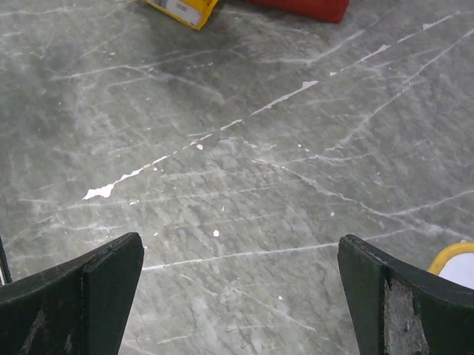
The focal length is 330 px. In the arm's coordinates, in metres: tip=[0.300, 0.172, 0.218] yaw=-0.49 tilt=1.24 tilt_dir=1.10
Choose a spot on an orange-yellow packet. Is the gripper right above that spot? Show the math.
Orange-yellow packet: at (192, 13)
Going straight down, the gripper lands at: (261, 286)
Offset right in the image ≈ -0.095 m
Offset up in the image ≈ 0.378 m
Image right, in the arm's axes = (cos(yaw), sin(yaw)) = (cos(-0.49), sin(-0.49)) = (0.882, -0.471)
Image up, in the arm's axes = (-sin(yaw), cos(yaw)) = (0.471, 0.882)
Move = offset right × image right + offset up × image up = -0.095 × (0.882, -0.471) + 0.378 × (0.471, 0.882) = (0.094, 0.378) m
New position = tip + move = (0.300, 0.172) + (0.094, 0.378) = (0.394, 0.550) m
Distance to move = √(0.094² + 0.378²) = 0.390 m
Lined up (within 0.02 m)? 0.390 ≥ 0.02, so no
